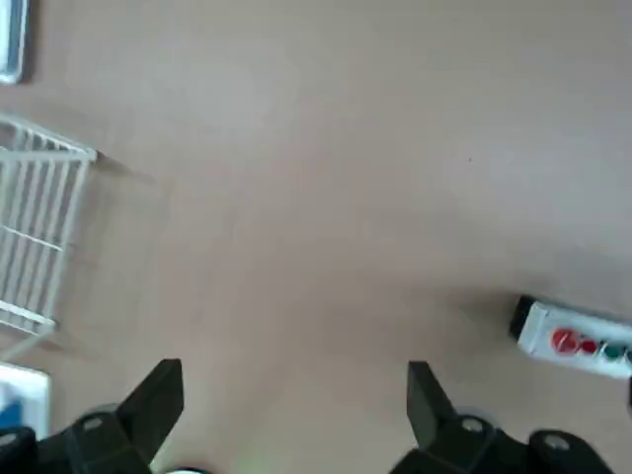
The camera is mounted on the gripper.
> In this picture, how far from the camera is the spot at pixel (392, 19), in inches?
Roughly 20.2 inches.
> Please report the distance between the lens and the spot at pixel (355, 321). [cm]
I'd say 61.0 centimetres.
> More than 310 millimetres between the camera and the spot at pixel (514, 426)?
yes
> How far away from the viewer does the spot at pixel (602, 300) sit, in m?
That's 0.586 metres.
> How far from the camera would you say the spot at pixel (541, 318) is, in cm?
53.0 centimetres.
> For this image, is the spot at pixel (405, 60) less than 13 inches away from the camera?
no
